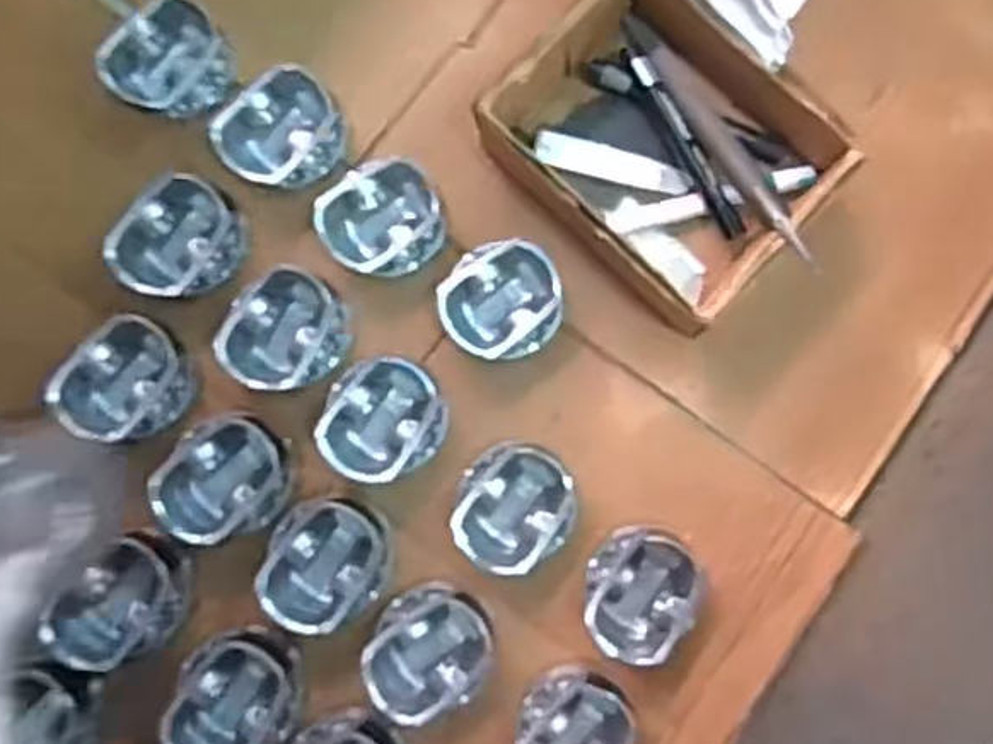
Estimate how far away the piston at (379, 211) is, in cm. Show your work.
Edges: (311, 218), (446, 218)
True size ≈ 8.8 cm
Size in pixels = 446 - 311 = 135 px
Focal length ≈ 1090 px
Distance from the camera = focal length · true size / size in pixels = 1090 · 8.8 / 135 = 71.1 cm
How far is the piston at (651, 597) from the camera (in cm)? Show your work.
Edges: (643, 526), (643, 669)
True size ≈ 9.2 cm
Size in pixels = 669 - 526 = 143 px
Distance from the camera = focal length · true size / size in pixels = 1090 · 9.2 / 143 = 70.1 cm
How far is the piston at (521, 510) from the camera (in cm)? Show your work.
Edges: (513, 443), (513, 578)
True size ≈ 8.6 cm
Size in pixels = 578 - 443 = 135 px
Distance from the camera = focal length · true size / size in pixels = 1090 · 8.6 / 135 = 69.4 cm
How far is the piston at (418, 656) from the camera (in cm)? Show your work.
Edges: (426, 583), (426, 725)
True size ≈ 8.9 cm
Size in pixels = 725 - 583 = 142 px
Distance from the camera = focal length · true size / size in pixels = 1090 · 8.9 / 142 = 68.3 cm
